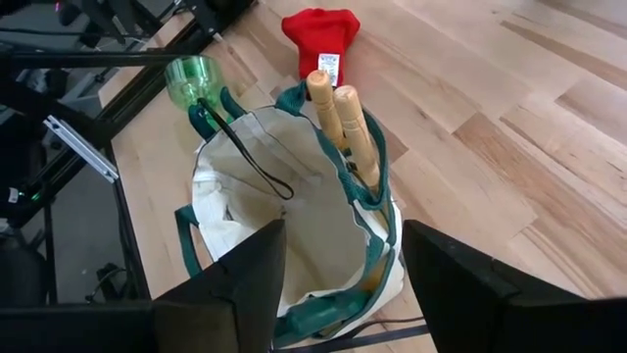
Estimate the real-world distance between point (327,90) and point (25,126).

337.0 centimeters

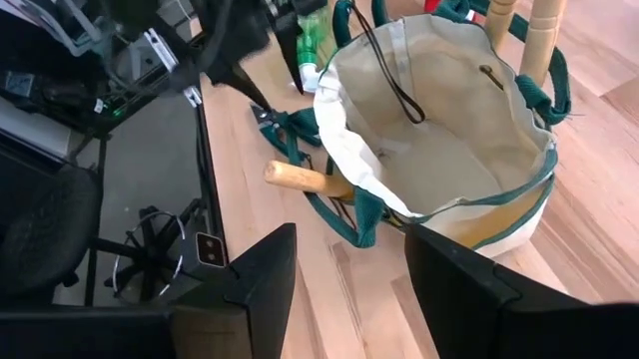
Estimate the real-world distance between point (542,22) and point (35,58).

316.2 centimeters

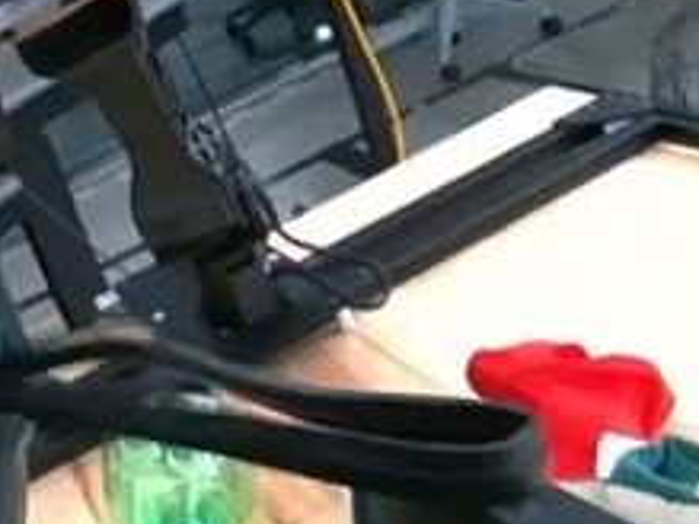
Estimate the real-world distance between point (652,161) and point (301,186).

244.2 centimeters

